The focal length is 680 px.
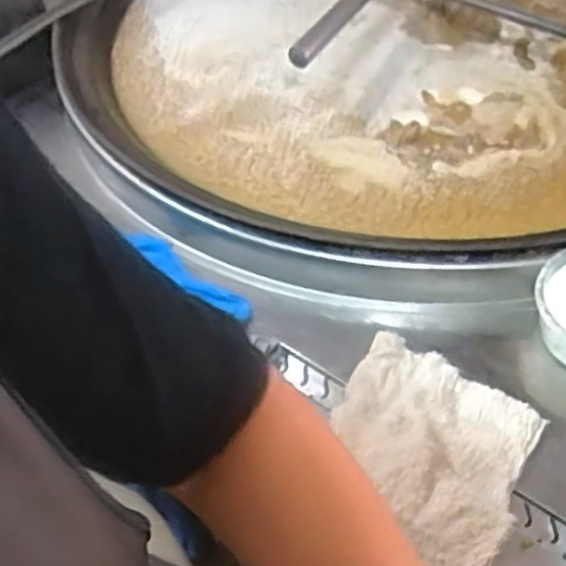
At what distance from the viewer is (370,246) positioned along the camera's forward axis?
68.9 centimetres

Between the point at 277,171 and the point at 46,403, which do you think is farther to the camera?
the point at 277,171

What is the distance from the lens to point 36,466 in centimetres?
19.9

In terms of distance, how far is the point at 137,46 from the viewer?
3.094 feet

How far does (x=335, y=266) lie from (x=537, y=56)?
1.220ft

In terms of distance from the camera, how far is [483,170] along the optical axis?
769mm

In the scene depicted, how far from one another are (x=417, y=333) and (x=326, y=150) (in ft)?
0.813

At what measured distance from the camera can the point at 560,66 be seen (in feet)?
2.663

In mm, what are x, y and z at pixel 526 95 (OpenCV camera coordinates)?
(282, -212, 798)

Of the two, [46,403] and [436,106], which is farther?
[436,106]

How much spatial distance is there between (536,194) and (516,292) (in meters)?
0.129

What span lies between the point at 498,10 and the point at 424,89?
12.1 centimetres

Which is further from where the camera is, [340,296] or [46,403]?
[340,296]

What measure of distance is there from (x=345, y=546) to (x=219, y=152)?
0.608 meters

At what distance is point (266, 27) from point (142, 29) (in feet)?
0.492

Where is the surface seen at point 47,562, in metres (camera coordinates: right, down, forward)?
(-0.067, 0.081, 0.202)

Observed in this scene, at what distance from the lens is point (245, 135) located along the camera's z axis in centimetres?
84.9

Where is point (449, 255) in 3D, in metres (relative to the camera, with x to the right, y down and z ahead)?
(0.163, -0.026, 0.663)

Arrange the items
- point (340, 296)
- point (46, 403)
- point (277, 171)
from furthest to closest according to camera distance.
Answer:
point (277, 171) → point (340, 296) → point (46, 403)

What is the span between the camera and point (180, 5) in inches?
38.54

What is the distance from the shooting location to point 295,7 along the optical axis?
94.8 cm

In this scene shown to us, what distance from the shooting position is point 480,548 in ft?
1.533

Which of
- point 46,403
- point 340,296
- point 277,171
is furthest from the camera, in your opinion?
point 277,171
